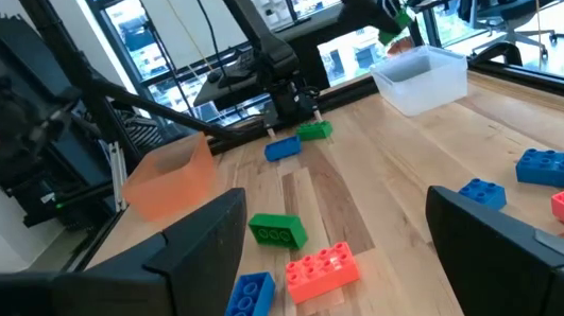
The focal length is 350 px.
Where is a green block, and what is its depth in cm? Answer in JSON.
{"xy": [277, 230], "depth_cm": 38.2}
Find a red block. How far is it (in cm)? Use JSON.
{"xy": [325, 269], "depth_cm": 31.1}
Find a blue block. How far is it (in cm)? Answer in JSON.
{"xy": [551, 168], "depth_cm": 32.5}
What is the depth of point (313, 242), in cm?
38.2
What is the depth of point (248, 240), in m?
0.430
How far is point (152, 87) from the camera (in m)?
3.569
